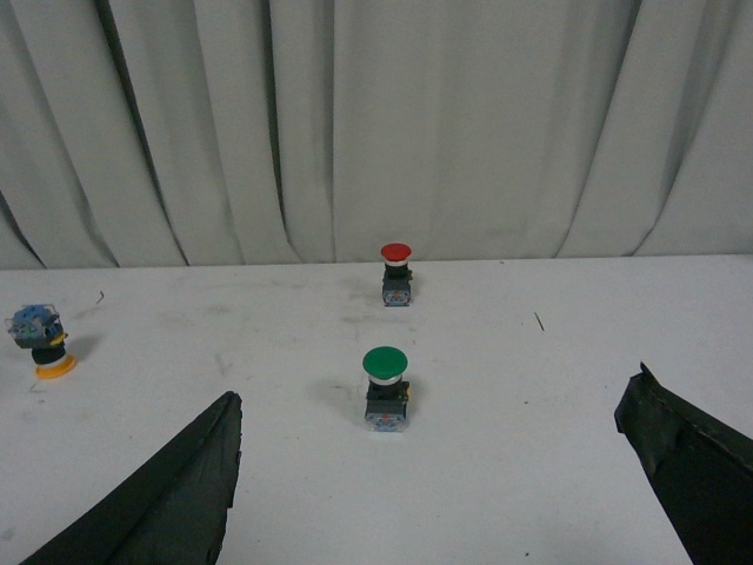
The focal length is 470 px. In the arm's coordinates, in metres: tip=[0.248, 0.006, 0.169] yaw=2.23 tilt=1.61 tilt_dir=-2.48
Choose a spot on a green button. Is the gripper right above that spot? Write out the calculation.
Green button: pixel (385, 361)
Where the gripper would land: below the image
Offset right in the image ≈ -0.008 m
Offset up in the image ≈ 0.244 m
Image right, in the arm's axes = (cos(yaw), sin(yaw)) = (cos(2.23), sin(2.23)) = (-0.612, 0.790)
Image up, in the arm's axes = (-sin(yaw), cos(yaw)) = (-0.790, -0.612)
Move = offset right × image right + offset up × image up = -0.008 × (-0.612, 0.790) + 0.244 × (-0.790, -0.612) = (-0.188, -0.156) m
Target = tip + move = (0.248, 0.006) + (-0.188, -0.156) = (0.060, -0.150) m
Length of the move = √((-0.188)² + (-0.156)²) = 0.244 m
Lined up (within 0.02 m)? 0.244 ≥ 0.02, so no
